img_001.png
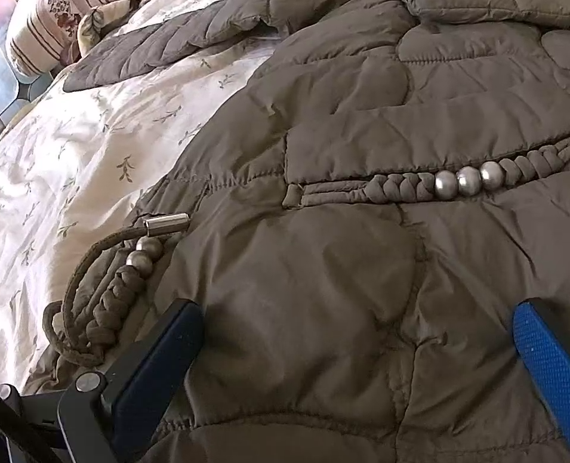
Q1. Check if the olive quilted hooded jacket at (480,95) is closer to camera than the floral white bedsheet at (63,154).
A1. Yes.

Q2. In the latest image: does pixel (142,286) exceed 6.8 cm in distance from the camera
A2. Yes.

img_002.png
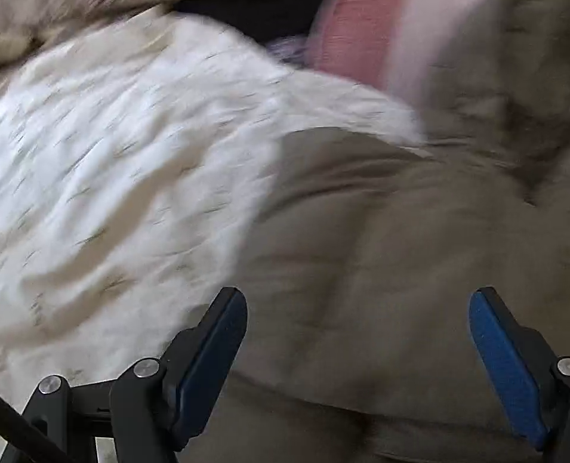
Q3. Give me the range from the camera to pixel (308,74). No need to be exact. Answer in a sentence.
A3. Pixel (308,74) sits 42 cm from the camera.

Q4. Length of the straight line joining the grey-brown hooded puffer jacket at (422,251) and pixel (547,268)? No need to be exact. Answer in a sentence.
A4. Taking depth into account, the grey-brown hooded puffer jacket at (422,251) and pixel (547,268) are 8 cm apart.

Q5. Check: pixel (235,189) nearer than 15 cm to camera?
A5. No.

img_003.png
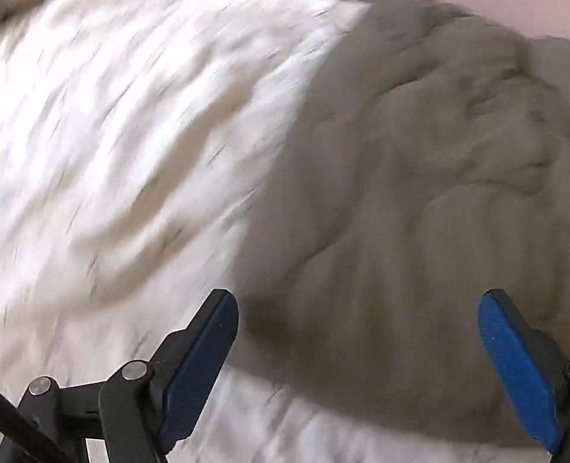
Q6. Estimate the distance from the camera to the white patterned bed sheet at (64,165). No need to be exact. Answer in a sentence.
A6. The white patterned bed sheet at (64,165) lies at roughly 24 cm from the camera.

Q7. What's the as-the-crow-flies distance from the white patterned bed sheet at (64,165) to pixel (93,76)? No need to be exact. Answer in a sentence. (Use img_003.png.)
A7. The segment joining the white patterned bed sheet at (64,165) and pixel (93,76) has a length of 11 cm.

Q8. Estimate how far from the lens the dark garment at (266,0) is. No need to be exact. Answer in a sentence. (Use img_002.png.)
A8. The picture puts the dark garment at (266,0) at a depth of 46 cm.

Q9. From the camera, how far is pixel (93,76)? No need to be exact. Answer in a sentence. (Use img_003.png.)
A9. Pixel (93,76) has a depth from the camera of 30 cm.

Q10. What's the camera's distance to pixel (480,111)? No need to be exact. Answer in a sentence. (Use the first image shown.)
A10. The range from the camera to pixel (480,111) is 14 cm.

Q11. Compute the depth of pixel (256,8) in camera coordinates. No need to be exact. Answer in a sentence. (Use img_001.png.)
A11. From the lens, pixel (256,8) is about 28 cm away.

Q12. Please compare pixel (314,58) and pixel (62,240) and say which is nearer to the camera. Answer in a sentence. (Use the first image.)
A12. Between pixel (62,240) and pixel (314,58), the nearer to the camera turns out to be pixel (62,240).

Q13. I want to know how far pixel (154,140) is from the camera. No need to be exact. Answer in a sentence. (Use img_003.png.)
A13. The camera depth at pixel (154,140) is 25 cm.

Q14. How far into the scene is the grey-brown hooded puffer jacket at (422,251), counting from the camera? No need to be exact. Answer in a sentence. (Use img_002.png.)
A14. The grey-brown hooded puffer jacket at (422,251) sits 17 cm from the camera.

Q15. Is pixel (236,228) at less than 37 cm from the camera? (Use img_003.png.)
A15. Yes.

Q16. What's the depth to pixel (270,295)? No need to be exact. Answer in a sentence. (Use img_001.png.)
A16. The picture puts pixel (270,295) at a depth of 11 cm.

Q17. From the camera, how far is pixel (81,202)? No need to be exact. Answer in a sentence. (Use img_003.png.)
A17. The estimated depth of pixel (81,202) from the camera is 22 cm.

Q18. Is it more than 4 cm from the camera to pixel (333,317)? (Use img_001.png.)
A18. Yes.

